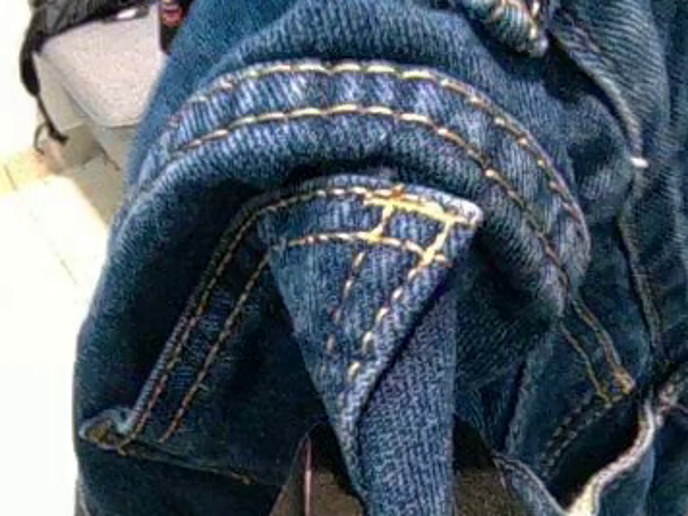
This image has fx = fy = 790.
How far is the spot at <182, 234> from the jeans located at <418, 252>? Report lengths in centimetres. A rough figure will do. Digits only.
3
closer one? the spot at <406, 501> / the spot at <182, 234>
spot at <406, 501>
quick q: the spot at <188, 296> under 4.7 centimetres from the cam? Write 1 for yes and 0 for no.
0
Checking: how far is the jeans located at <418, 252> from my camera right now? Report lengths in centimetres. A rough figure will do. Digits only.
8
